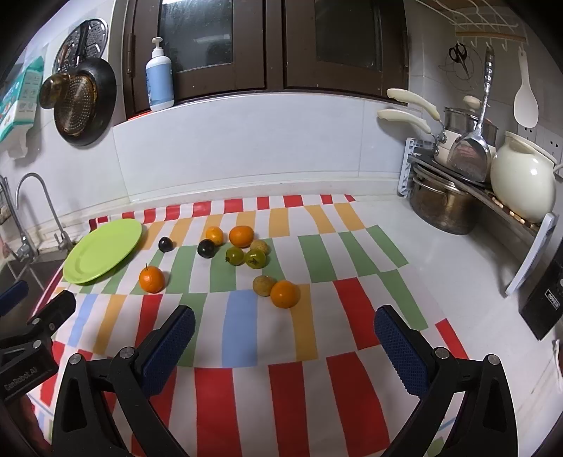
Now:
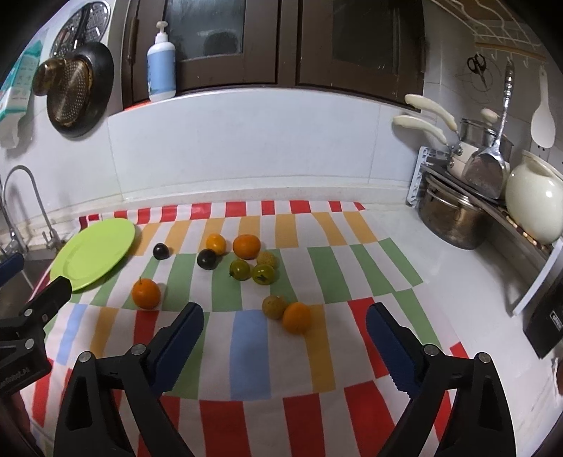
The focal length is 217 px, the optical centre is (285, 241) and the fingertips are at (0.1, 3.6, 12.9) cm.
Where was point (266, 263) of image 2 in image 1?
[258, 248]
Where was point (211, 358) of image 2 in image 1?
[206, 331]
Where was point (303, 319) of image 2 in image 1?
[289, 295]
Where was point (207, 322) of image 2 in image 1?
[204, 302]
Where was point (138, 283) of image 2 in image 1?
[145, 269]
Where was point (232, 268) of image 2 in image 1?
[227, 255]
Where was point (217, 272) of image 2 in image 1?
[215, 260]
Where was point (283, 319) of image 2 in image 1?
[271, 295]
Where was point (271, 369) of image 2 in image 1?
[259, 340]
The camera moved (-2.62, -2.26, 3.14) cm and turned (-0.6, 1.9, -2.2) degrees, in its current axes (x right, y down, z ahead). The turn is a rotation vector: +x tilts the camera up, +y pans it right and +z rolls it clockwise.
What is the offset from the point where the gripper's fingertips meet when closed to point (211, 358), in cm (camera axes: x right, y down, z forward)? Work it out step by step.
Match in image 1: (206, 331)
Lens distortion: too large to triangulate
Depth by eye ≈ 19.3 cm
Right of the camera ≈ -7.6 cm
Down from the camera ≈ 12.1 cm
From the fingertips = (right, down, depth) − fingertips = (-7.6, 12.1, 19.3) − (0.1, 3.6, 12.9) = (-7.7, 8.5, 6.4) cm
Would closing now pinch that exact spot? no
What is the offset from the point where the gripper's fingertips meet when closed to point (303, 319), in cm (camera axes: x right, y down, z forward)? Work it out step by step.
Match in image 1: (289, 295)
Lens distortion: too large to triangulate
Depth by eye ≈ 21.8 cm
Right of the camera ≈ 2.0 cm
Down from the camera ≈ 8.2 cm
From the fingertips = (right, down, depth) − fingertips = (2.0, 8.2, 21.8) − (0.1, 3.6, 12.9) = (1.9, 4.6, 8.9) cm
Would closing now pinch that exact spot? no
